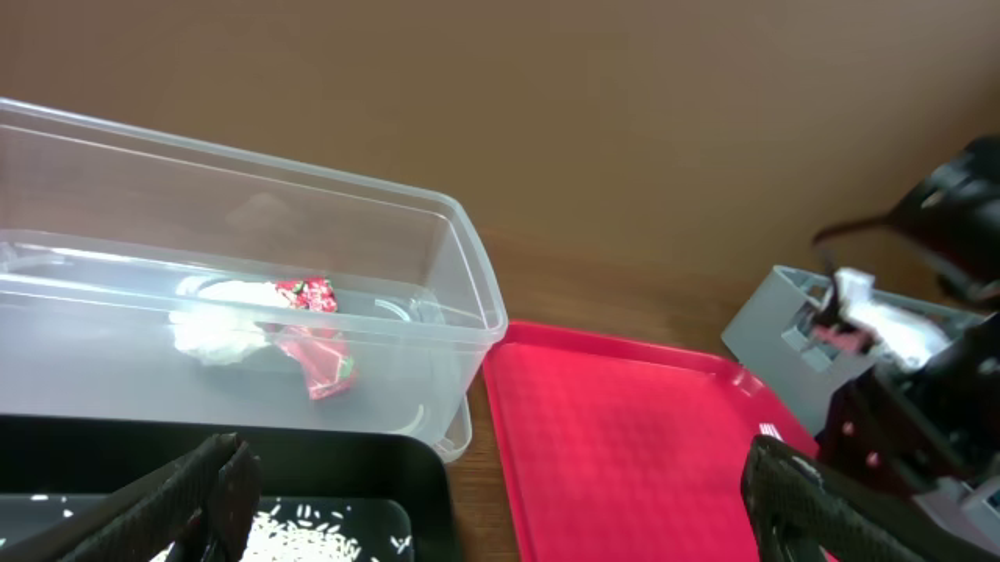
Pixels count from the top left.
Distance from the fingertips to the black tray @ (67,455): 22.8 centimeters.
